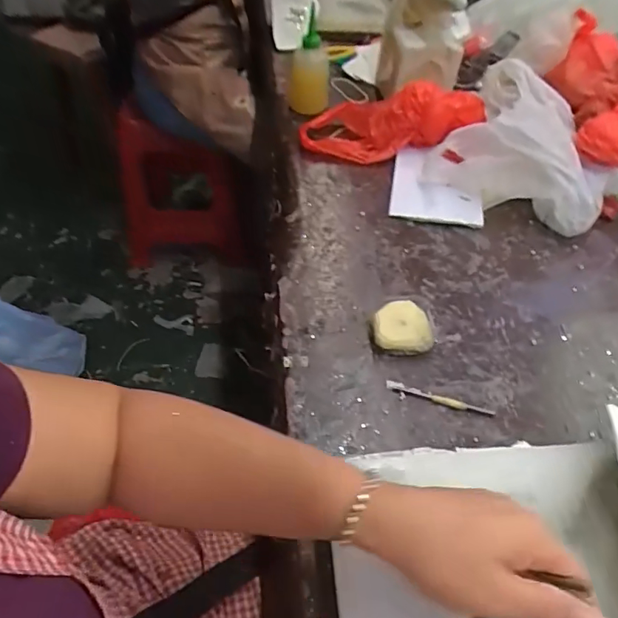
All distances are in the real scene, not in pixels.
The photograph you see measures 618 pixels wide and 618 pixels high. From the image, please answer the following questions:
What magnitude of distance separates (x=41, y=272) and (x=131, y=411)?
142.1cm

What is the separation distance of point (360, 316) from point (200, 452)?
28.4 centimetres

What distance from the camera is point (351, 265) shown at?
0.603 m

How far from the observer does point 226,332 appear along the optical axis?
1.410 metres

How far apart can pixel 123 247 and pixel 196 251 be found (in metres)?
0.261

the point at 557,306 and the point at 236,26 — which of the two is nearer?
the point at 557,306

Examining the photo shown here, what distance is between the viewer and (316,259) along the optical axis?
604 mm

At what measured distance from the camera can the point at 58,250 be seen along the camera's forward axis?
1628 millimetres

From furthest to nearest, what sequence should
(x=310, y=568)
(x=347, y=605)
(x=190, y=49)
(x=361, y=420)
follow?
(x=190, y=49)
(x=361, y=420)
(x=310, y=568)
(x=347, y=605)

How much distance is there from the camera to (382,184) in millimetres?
717

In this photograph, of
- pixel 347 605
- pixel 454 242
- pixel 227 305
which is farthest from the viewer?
pixel 227 305

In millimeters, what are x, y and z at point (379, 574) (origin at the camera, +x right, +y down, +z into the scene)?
(48, 181, 331)

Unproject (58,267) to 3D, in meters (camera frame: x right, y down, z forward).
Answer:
(-0.804, -0.132, 1.557)

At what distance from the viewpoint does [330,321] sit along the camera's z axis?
1.788 ft

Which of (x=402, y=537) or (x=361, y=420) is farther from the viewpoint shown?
(x=361, y=420)

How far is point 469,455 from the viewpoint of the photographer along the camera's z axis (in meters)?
0.413

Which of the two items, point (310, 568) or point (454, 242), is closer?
point (310, 568)

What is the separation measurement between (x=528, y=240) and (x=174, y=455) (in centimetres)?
55.0

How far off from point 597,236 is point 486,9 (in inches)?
24.70

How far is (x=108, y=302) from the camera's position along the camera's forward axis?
1454 millimetres

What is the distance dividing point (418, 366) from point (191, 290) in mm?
1135

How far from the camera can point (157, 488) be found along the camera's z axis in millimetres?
330

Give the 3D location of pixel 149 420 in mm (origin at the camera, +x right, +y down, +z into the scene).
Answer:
(-110, 77, 333)
